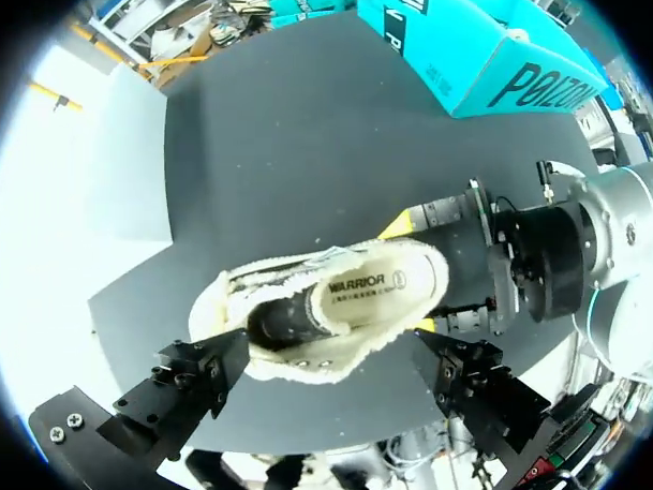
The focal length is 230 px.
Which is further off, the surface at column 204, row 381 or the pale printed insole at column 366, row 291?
The pale printed insole at column 366, row 291
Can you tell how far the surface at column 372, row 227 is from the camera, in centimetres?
22.8 centimetres
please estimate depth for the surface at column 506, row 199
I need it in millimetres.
212 millimetres
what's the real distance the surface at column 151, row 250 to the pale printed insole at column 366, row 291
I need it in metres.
0.273 metres
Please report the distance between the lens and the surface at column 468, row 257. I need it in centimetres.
21.5 centimetres
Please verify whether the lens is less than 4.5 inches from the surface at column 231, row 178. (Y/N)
N
